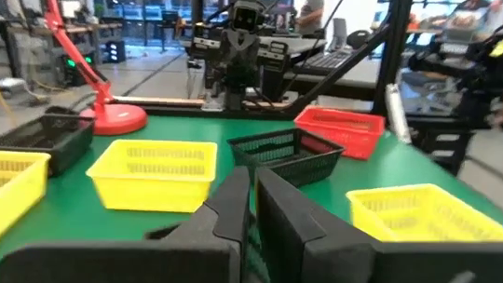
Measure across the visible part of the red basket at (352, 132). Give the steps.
Real span ≈ 13.3 cm
Edge pixels: (300, 127), (377, 138)
Span in pixels = √((377 - 300)² + (138 - 127)²) = 78 px
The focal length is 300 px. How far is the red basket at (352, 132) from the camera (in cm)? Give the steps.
Distance from the camera = focal length · real span / span in pixels = 300 · 13.3 / 78 = 51.2 cm
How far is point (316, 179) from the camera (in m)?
0.465
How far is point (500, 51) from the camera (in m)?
0.676
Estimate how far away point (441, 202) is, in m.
0.326
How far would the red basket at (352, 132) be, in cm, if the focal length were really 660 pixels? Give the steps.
Distance from the camera = focal length · real span / span in pixels = 660 · 13.3 / 78 = 112.5 cm
